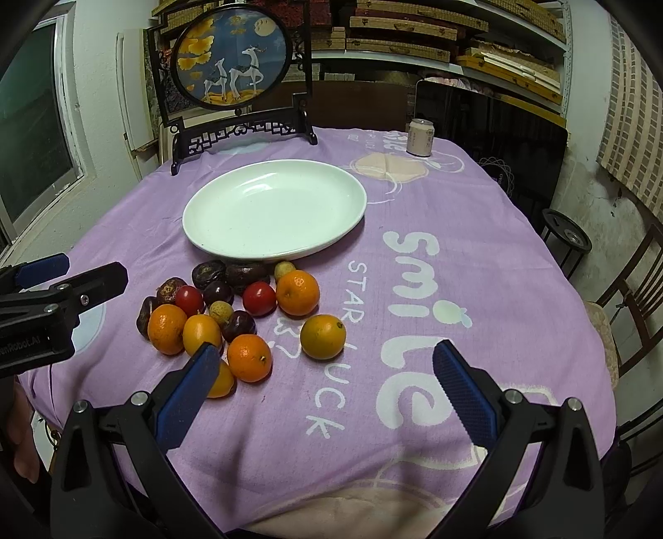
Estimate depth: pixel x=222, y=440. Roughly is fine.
15 cm
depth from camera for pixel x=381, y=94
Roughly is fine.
102 cm
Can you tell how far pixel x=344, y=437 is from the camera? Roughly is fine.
15 cm
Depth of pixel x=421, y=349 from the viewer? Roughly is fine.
21 cm
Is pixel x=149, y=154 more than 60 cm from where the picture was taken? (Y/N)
Y
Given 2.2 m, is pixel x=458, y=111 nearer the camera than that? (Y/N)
Y
